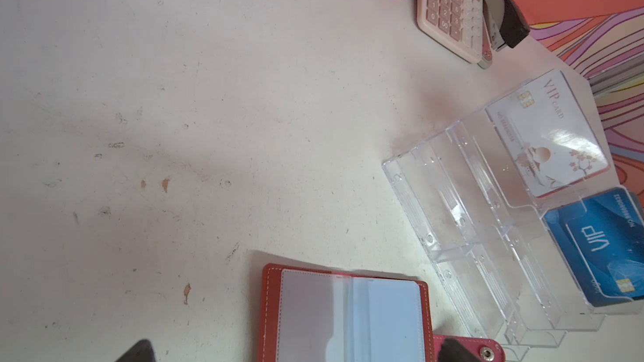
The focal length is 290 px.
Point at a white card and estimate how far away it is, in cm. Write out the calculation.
Position in the image: (548, 137)
Opposite edges: (521, 87), (571, 183)
Size in the image = sqrt((571 - 521)**2 + (183 - 87)**2) = 108 px
Actual size ~ 8.7 cm
Depth = focal length * actual size / size in the image = 290 * 8.7 / 108 = 23.4 cm
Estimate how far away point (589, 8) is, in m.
0.541
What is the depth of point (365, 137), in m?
0.280
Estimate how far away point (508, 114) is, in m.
0.254
